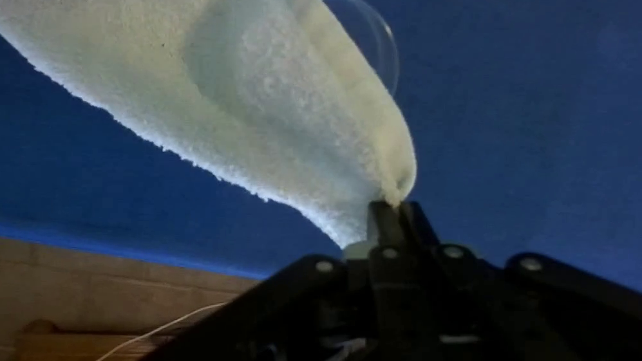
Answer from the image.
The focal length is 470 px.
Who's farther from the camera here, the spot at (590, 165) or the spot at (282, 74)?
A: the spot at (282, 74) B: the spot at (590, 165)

B

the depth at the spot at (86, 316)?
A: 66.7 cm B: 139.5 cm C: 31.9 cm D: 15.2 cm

B

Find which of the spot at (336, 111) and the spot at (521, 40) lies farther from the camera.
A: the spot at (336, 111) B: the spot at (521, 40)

B

